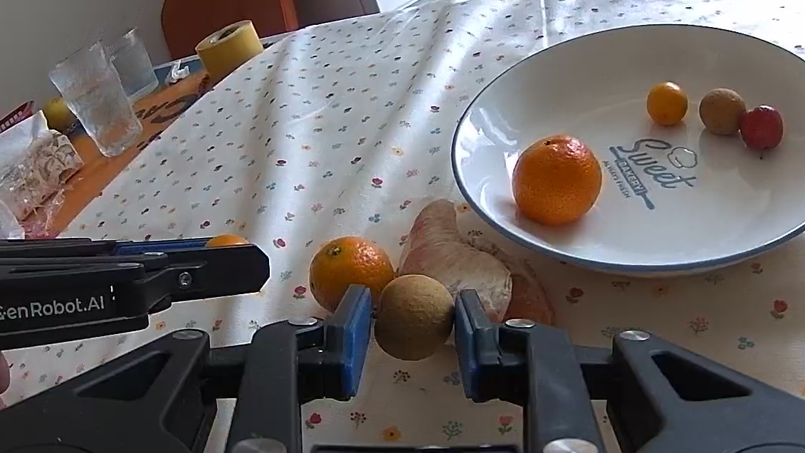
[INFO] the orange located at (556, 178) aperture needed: 4.3 cm
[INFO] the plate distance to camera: 23.3 cm
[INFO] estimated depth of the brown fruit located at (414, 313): 12.4 cm
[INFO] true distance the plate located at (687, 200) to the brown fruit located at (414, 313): 17.1 cm
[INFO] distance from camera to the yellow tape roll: 61.0 cm
